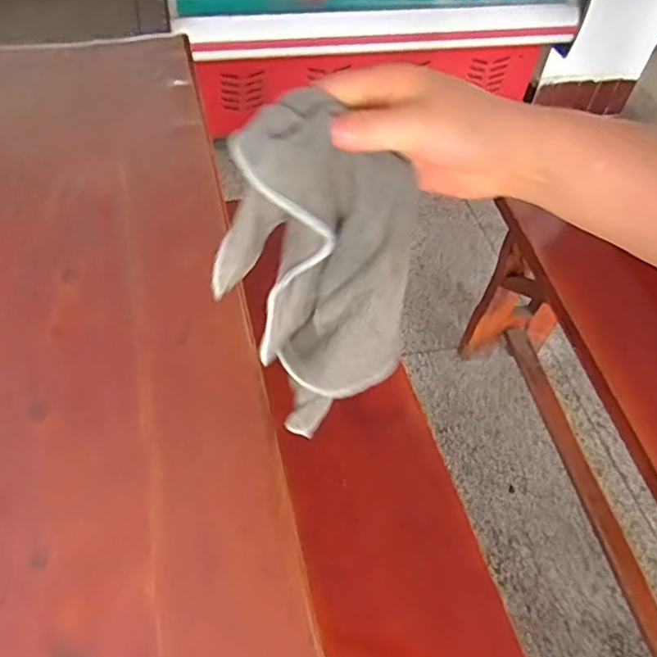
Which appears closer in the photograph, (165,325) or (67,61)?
(165,325)

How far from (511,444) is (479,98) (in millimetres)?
1233

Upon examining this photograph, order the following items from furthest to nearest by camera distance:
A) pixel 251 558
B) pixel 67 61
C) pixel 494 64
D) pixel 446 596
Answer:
1. pixel 494 64
2. pixel 67 61
3. pixel 446 596
4. pixel 251 558

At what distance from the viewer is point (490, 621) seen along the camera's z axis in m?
0.72

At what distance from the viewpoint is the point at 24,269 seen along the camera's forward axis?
61.1cm

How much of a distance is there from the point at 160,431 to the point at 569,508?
109.0 centimetres

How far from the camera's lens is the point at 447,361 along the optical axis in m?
1.55

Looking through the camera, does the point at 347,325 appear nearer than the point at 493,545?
Yes

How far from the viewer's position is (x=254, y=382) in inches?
21.24

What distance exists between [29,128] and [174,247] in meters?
0.29

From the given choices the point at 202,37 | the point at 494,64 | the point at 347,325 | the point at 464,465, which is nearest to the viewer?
the point at 347,325

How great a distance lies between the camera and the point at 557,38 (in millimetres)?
2012

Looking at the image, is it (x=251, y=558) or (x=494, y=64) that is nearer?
(x=251, y=558)

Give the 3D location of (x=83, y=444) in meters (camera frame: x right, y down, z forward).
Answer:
(-0.199, 0.095, 0.492)

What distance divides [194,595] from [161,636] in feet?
0.11

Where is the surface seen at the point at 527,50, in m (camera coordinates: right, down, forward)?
(0.637, -0.887, 2.066)

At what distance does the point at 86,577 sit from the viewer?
0.43m

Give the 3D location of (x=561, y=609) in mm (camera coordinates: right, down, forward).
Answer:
(432, 522, 1135)

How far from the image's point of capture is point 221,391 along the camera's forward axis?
53.4 centimetres

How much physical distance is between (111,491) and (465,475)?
0.99 meters

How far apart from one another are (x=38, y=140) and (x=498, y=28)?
1642 mm

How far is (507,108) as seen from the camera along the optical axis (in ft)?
1.00

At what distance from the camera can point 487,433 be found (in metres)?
1.43
